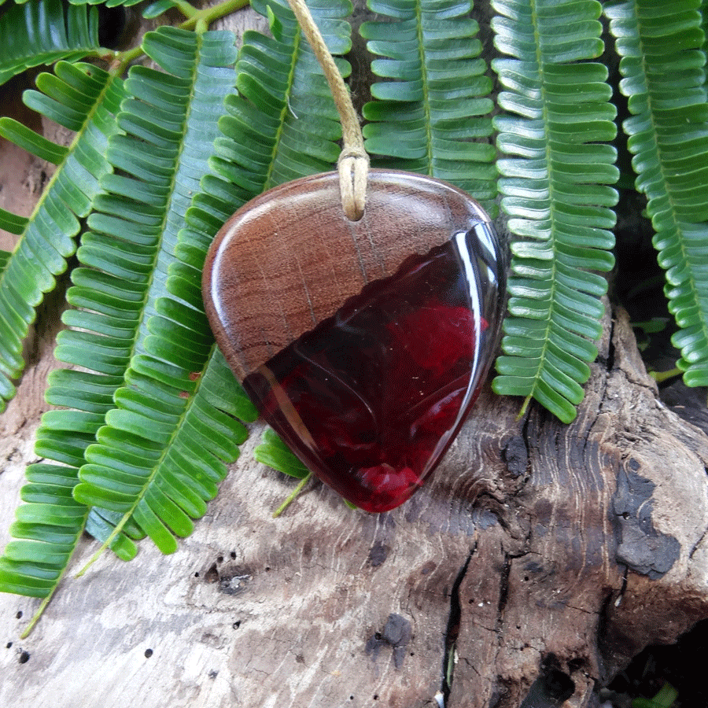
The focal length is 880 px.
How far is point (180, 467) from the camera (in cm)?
12.1
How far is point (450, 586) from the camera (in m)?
0.124
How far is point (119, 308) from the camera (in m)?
0.123
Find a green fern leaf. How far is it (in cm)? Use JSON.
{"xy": [141, 259], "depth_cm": 12.4}
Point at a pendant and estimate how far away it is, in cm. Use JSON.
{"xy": [359, 323], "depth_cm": 11.4}
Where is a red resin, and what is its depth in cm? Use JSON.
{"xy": [387, 375], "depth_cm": 11.4}
